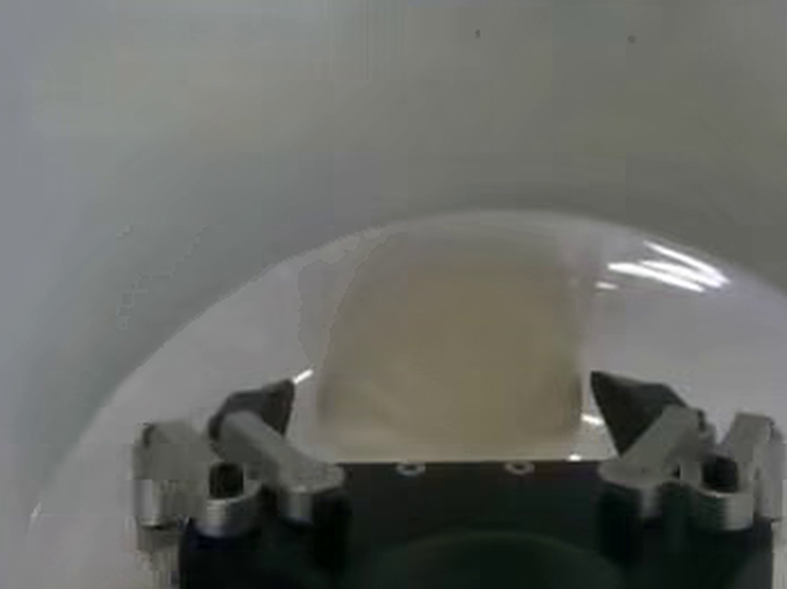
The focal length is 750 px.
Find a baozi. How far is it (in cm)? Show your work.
Location: (449, 335)
Opposite edges: (328, 344), (581, 344)
Size in the image = 581 − 328 = 253 px
Physical size ≈ 7.9 cm
Depth = focal length × physical size / size in the image = 750 × 7.9 / 253 = 23.4 cm
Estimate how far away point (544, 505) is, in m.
0.152
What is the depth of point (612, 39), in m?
0.252
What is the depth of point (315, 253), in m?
0.225
